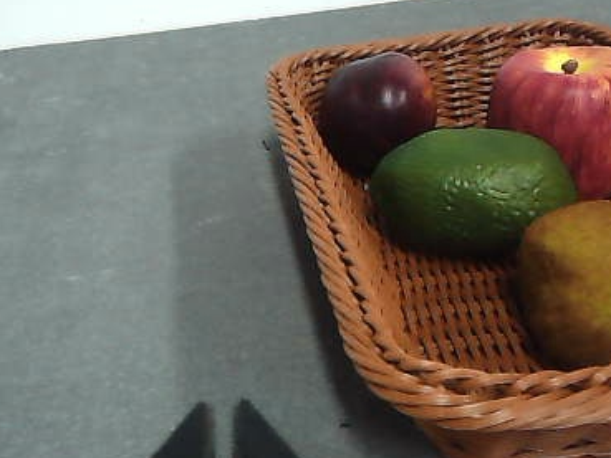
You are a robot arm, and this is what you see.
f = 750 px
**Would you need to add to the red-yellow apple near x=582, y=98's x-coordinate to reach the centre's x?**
no

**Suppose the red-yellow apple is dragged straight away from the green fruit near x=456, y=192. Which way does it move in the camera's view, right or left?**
right

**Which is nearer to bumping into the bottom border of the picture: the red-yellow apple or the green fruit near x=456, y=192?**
the green fruit

